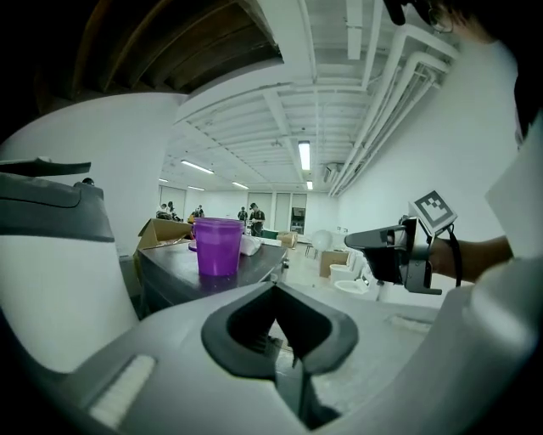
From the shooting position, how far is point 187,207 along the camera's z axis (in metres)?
4.403

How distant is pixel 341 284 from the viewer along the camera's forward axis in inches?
66.65

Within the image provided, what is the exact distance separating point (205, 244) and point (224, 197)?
488.7cm

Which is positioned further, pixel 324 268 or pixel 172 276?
pixel 324 268

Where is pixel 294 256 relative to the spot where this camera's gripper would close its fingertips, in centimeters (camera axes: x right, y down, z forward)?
(73.8, 119.1, 406.9)

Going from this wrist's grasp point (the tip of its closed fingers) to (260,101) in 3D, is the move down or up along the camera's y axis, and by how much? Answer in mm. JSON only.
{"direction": "up", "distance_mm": 1704}

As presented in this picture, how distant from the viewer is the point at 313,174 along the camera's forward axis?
13.286 ft

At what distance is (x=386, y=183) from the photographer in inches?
61.82

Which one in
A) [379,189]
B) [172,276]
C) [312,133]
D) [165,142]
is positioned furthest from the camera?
[312,133]

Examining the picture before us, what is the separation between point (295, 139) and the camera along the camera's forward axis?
2.258 m

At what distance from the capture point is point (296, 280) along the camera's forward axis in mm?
2516

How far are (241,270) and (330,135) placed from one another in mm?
2643

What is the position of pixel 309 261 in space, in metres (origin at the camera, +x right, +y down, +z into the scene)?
(1.108, 1.274, 3.694)

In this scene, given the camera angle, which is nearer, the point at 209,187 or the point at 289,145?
the point at 289,145

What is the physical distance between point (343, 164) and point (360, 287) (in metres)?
2.939

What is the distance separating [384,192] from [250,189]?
4.344m

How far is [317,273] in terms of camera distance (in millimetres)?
2843

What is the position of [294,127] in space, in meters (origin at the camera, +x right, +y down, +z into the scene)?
(0.393, -1.618, 1.970)

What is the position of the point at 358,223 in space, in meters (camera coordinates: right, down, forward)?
(2.056, 0.091, 2.738)

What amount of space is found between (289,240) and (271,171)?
2730 mm

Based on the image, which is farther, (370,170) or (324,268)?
(324,268)

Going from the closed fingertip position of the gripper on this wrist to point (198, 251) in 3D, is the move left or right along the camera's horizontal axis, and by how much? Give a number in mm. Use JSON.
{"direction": "left", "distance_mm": 229}

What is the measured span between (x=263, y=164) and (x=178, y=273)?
3.924 metres

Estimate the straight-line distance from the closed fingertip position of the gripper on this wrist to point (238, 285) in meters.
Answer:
0.258

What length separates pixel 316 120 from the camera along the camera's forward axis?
1409 millimetres

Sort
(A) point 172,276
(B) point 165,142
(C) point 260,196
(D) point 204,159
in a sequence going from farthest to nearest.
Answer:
(C) point 260,196
(D) point 204,159
(B) point 165,142
(A) point 172,276

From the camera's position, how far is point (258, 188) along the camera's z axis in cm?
498.8
